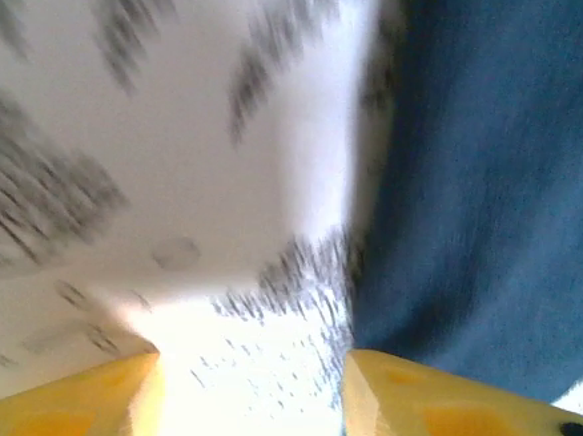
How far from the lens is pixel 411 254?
10.2 cm

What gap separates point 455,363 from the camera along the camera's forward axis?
0.136 meters

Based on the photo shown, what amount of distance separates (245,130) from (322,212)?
0.024 meters

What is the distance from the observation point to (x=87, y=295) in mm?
76

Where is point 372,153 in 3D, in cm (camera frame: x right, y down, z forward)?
(1.3, -1.1, 8.7)

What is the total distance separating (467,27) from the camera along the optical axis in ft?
0.242

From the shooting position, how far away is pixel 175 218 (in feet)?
0.247

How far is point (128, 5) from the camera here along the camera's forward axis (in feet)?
0.177

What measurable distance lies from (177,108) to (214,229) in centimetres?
2.2

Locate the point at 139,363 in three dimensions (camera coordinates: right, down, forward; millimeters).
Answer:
(-25, 24, 84)

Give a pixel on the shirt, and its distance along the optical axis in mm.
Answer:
[533,130], 93 mm

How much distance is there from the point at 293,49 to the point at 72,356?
5.9 centimetres

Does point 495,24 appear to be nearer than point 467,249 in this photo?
Yes

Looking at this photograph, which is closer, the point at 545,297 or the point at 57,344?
the point at 57,344

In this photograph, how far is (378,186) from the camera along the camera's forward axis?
0.305ft

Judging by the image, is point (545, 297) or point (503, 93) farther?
point (545, 297)

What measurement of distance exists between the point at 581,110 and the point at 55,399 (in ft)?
0.322

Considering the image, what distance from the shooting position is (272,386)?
0.381 ft
